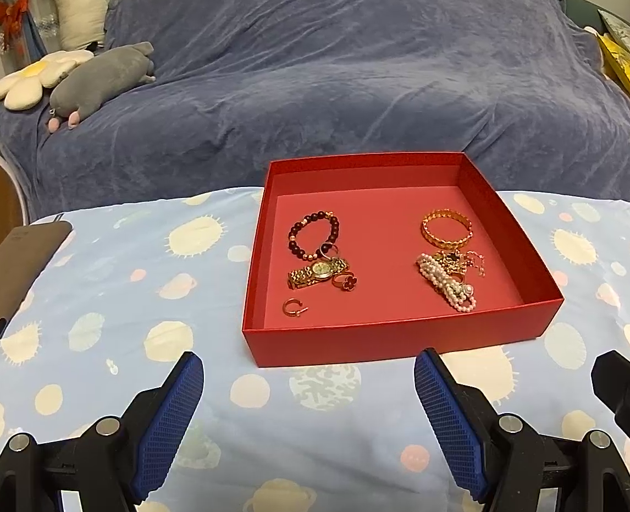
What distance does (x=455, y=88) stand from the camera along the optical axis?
767 millimetres

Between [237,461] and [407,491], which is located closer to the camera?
[407,491]

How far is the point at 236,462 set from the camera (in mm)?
190

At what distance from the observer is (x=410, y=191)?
0.406 metres

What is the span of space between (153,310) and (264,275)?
112 millimetres

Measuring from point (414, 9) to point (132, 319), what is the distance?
1249 mm

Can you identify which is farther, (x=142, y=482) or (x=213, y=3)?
(x=213, y=3)

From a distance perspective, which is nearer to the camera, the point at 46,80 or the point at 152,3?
the point at 46,80

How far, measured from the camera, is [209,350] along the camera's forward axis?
259 millimetres

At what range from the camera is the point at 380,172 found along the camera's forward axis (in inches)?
15.75

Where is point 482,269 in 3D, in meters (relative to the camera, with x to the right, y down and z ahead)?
(0.162, 0.012, 0.303)

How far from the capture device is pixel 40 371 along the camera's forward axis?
9.35 inches

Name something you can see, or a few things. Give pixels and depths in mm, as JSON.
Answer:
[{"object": "planet-print tabletop", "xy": [116, 318], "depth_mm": 286}]

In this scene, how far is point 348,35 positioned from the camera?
37.98 inches

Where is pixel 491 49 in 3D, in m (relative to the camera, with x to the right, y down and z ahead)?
(0.621, -0.734, 0.925)

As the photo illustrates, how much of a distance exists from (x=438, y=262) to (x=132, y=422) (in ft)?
0.962

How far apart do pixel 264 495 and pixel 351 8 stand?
1.273m

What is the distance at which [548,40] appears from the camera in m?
0.900
